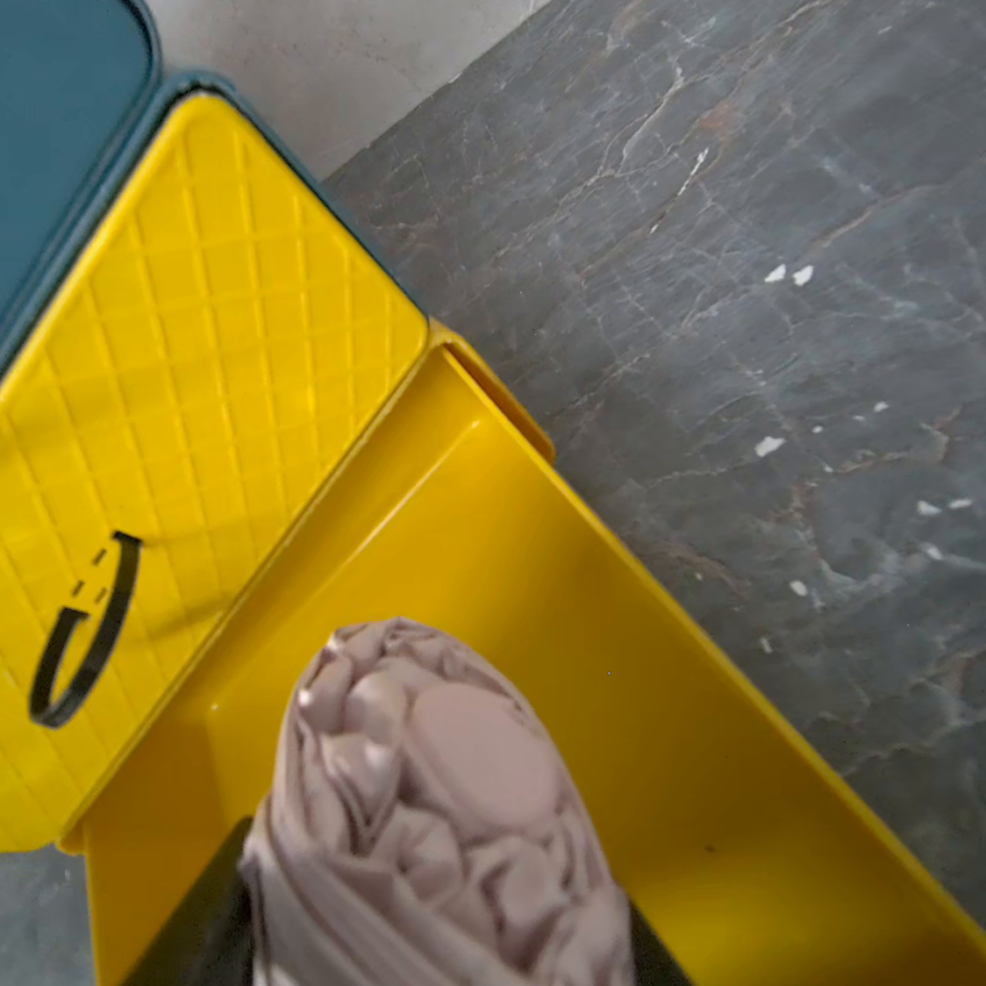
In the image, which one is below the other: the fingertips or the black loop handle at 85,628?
In the image, the fingertips are below the black loop handle at 85,628.
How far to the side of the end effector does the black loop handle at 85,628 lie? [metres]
Roughly 0.080 metres left.
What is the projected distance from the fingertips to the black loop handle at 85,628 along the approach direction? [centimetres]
Looks like 5.2 centimetres.
